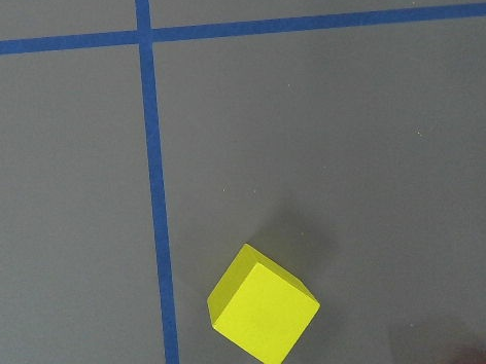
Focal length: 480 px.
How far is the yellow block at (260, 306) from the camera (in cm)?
32.0
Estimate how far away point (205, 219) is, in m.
0.346
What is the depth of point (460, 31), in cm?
35.1
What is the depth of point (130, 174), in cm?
34.5
